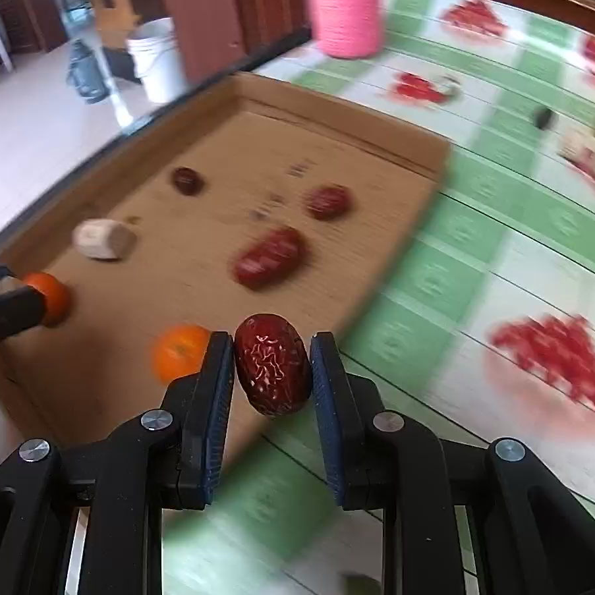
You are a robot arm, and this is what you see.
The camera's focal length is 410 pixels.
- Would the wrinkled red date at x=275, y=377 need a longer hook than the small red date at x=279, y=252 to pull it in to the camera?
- No.
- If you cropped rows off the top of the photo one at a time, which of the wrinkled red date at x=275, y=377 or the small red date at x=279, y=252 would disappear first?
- The small red date.
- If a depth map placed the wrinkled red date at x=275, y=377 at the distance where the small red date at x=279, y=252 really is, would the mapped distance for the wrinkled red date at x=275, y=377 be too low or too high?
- Too high.
